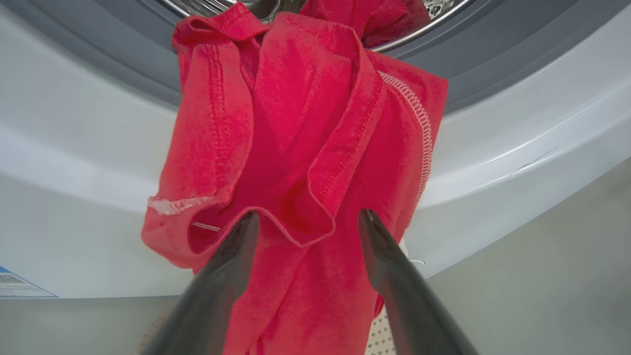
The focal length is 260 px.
Guess how far pixel column 95, row 156 is from the lens.
Answer: 6.6 inches
Guess how far pixel column 152, row 102 is from the lens.
Answer: 6.0 inches
Guess how far pixel column 64, row 343 is from the lens.
Answer: 11.0 inches
Guess how far pixel column 141, row 314 is from the lens.
Answer: 12.6 inches
Guess how far pixel column 494, row 212 is from the lens.
Answer: 8.5 inches
Guess how far pixel column 585, row 106 is from the lens.
Answer: 6.1 inches
How far would I have to move to get from pixel column 64, row 343 to pixel column 152, row 102 in a straight line?
Answer: 13.3 inches
From this vantage point, how far off is pixel column 485, row 134?
Answer: 6.9 inches
